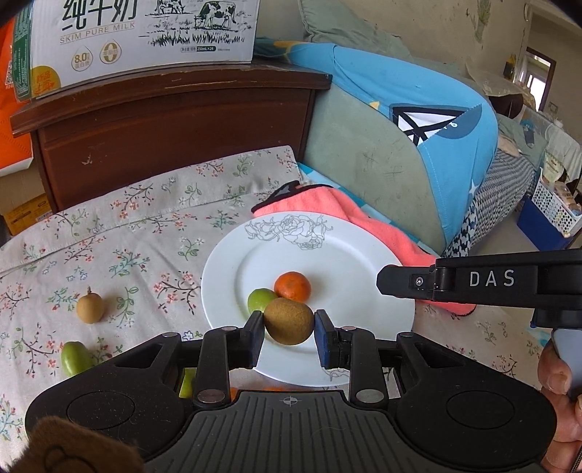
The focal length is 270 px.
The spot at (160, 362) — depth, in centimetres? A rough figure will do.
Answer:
around 7 centimetres
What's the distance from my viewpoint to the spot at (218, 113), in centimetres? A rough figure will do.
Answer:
around 34 centimetres
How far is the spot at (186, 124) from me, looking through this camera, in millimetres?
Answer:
around 323 millimetres
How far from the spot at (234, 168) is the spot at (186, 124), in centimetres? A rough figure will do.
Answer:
around 10 centimetres
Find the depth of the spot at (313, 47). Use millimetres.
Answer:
around 409 millimetres
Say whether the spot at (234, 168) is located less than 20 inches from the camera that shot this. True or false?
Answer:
true
